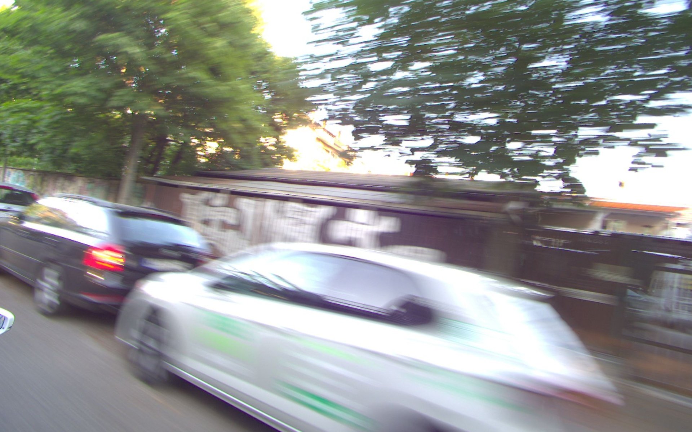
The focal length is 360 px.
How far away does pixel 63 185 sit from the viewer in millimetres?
15869

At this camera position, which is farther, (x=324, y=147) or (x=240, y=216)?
(x=240, y=216)

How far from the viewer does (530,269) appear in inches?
222

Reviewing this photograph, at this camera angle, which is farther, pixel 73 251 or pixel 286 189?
pixel 286 189

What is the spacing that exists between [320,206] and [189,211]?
3880mm

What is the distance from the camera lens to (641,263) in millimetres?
4966

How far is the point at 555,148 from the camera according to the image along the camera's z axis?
3.55 meters

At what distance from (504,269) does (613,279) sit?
5.46 ft

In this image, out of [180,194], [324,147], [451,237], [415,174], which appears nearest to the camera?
[324,147]

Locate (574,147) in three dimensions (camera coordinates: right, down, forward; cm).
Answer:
(238, -79, 373)

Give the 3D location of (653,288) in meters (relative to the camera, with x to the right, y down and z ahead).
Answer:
(4.21, 0.83, 4.90)

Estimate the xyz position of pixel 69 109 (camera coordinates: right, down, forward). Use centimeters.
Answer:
(-735, -295, 941)

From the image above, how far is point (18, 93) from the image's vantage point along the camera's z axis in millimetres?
12635

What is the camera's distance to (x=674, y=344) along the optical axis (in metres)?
4.75

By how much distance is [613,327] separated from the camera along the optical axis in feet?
16.6

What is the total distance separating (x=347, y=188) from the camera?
1044cm

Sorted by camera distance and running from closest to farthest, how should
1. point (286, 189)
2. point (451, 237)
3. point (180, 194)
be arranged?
point (451, 237)
point (286, 189)
point (180, 194)

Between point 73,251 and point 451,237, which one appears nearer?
point 73,251

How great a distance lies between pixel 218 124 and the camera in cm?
989

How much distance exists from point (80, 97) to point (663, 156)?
10.8 metres

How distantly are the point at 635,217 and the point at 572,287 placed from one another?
28169 millimetres

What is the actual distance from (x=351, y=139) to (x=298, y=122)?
26.2 inches

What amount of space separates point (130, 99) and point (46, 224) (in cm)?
407
